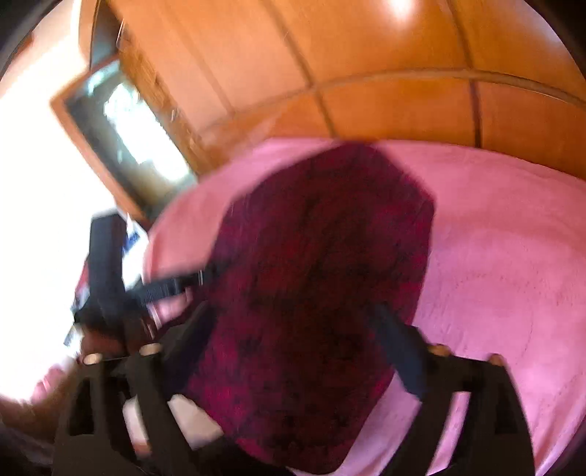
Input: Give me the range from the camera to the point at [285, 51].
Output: 38.9 cm
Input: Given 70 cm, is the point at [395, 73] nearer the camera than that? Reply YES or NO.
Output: YES
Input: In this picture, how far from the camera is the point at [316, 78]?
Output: 42.2 cm
